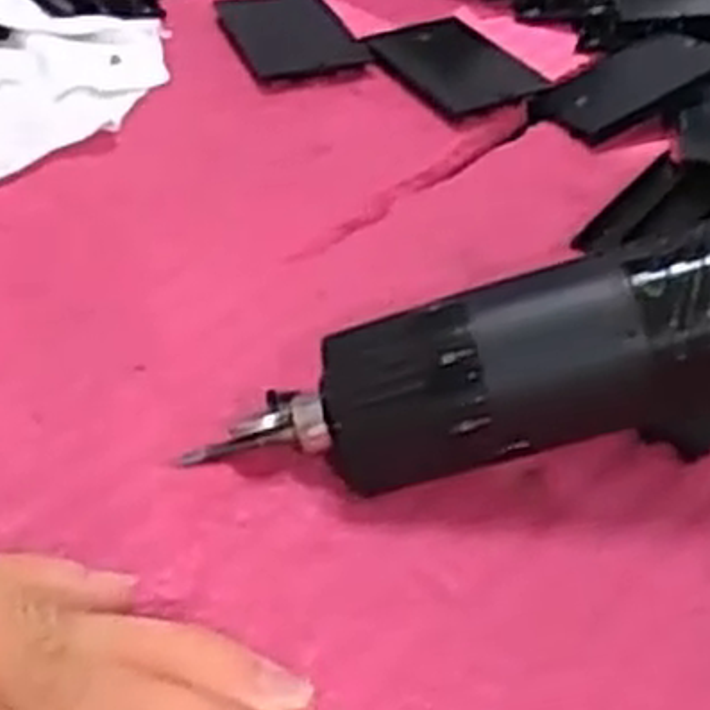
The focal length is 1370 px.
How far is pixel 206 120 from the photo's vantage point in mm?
386

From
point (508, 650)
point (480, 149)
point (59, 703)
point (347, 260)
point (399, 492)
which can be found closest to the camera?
point (59, 703)

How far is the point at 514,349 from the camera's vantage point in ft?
0.865

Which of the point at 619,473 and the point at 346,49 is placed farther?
the point at 346,49

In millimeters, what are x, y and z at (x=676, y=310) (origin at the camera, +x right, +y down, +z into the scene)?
(61, -9, 259)

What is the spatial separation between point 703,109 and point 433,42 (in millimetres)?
90

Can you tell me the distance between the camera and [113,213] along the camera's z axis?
0.348m

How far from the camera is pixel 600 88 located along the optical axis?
40.2cm

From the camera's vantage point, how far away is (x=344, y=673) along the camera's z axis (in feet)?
0.804

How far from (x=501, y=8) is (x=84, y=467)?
0.240m

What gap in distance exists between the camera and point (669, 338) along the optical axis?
0.853 ft

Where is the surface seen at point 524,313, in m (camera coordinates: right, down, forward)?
(0.033, -0.008, 0.265)

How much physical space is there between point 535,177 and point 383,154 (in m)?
0.043

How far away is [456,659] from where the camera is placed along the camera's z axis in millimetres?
248

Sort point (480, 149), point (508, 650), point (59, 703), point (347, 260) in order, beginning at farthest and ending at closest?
point (480, 149) → point (347, 260) → point (508, 650) → point (59, 703)

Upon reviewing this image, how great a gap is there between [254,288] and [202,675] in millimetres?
123

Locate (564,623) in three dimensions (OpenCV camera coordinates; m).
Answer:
(0.038, 0.048, 0.256)

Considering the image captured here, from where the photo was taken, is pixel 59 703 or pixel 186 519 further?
pixel 186 519

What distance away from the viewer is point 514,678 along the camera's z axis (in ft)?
0.807

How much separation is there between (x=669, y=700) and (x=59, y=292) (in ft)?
0.539

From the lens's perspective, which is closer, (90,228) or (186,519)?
(186,519)

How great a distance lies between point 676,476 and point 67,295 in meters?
0.144

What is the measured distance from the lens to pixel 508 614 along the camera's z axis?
257mm
